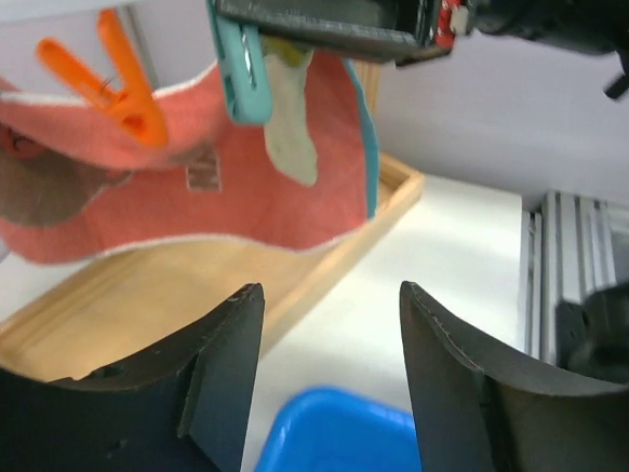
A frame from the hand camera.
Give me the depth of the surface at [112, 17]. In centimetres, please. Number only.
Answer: 15
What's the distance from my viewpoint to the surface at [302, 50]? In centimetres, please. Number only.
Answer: 20
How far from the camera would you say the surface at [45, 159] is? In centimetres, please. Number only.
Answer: 37
